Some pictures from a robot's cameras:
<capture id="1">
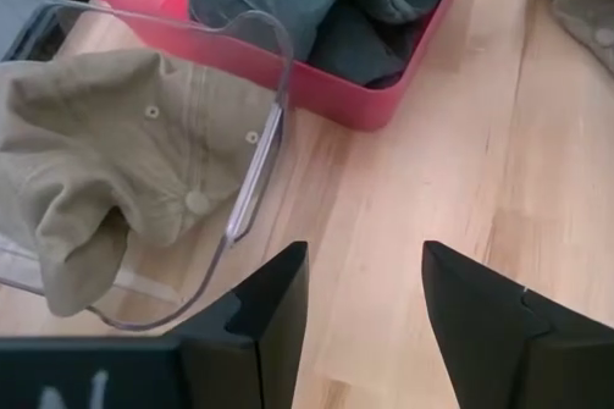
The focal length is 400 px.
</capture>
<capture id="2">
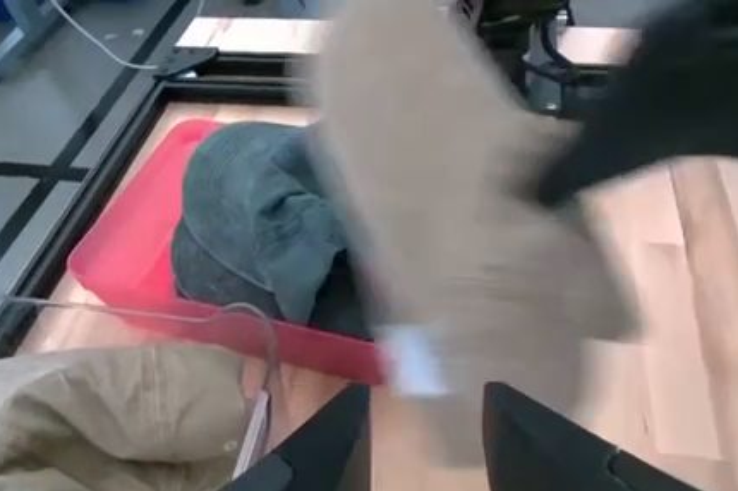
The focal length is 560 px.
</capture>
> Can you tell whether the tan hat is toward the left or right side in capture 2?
left
